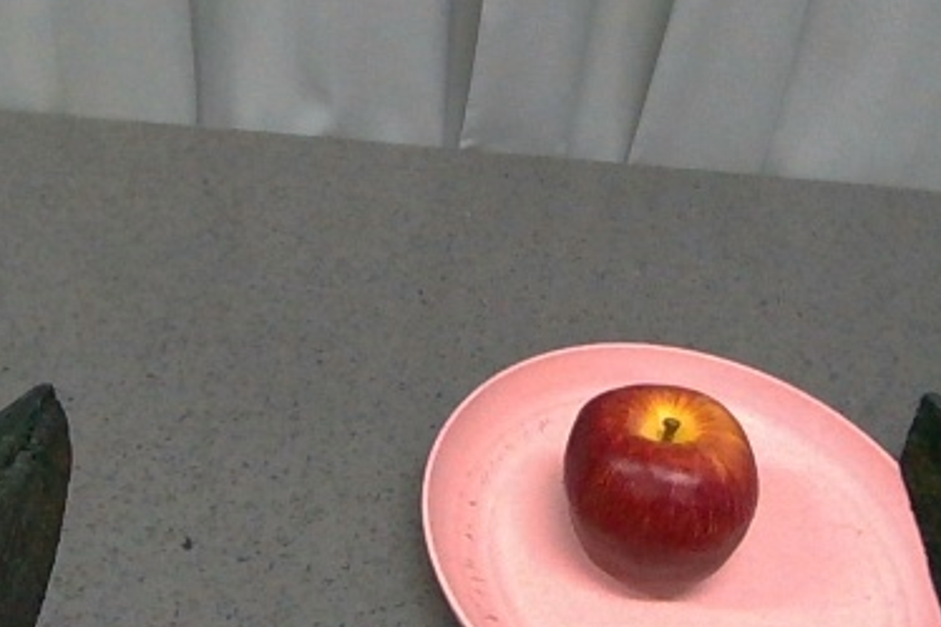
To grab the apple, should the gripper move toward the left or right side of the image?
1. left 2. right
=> 2
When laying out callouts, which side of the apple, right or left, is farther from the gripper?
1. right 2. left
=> 1
